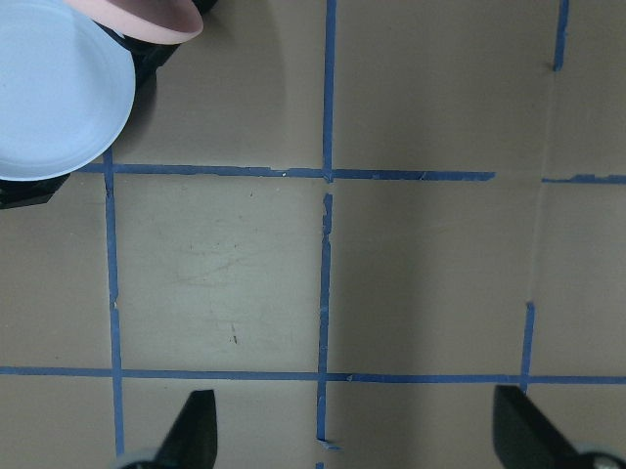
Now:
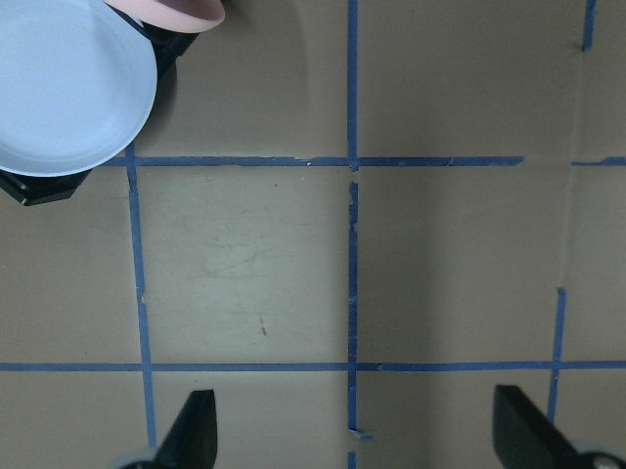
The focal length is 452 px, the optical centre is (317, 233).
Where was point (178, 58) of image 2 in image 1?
[158, 68]
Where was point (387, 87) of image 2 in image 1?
[362, 102]
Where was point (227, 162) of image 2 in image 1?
[203, 171]
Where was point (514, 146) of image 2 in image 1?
[485, 162]
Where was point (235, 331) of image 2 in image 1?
[207, 339]
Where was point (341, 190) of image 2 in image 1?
[316, 201]
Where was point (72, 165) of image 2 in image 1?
[49, 170]
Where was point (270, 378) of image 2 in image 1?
[241, 387]
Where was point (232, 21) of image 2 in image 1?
[212, 34]
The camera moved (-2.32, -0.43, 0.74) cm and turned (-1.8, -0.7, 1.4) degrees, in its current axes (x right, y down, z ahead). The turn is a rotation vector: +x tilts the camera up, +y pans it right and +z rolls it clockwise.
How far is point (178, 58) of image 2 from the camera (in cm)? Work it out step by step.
Match in image 1: (158, 68)
Lens distortion: small
Without the rotation = (158, 68) rotated by (1.8, 0.7, -1.4) degrees = (158, 56)
Parallax in x = 158 - 178 = -20 px
Pixels from centre = 158 - 317 = -159 px
Depth = (focal length * move right - pixels from centre * move ahead) / parallax = (452 * (-2.32) - (-159) * 0.74) / (-20) = (-1048.64 - (-117.66)) / (-20) = -930.98 / (-20) = 46.5 cm
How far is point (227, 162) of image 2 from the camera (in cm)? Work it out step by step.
Match in image 1: (203, 171)
Lens distortion: small
Without the rotation = (203, 171) rotated by (1.8, 0.7, -1.4) degrees = (207, 159)
Parallax in x = 207 - 227 = -20 px
Pixels from centre = 207 - 317 = -110 px
Depth = (focal length * move right - pixels from centre * move ahead) / parallax = (452 * (-2.32) - (-110) * 0.74) / (-20) = (-1048.64 - (-81.4)) / (-20) = -967.24 / (-20) = 48.4 cm
